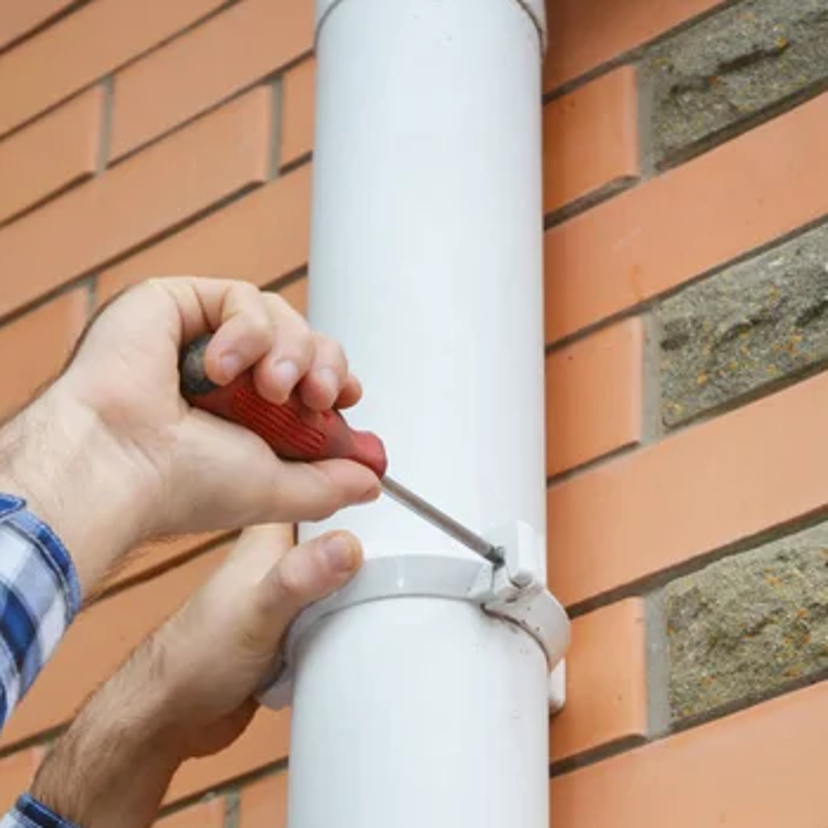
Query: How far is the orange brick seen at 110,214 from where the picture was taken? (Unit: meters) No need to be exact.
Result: 2.0
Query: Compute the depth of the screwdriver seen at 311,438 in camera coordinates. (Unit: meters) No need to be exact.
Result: 1.5
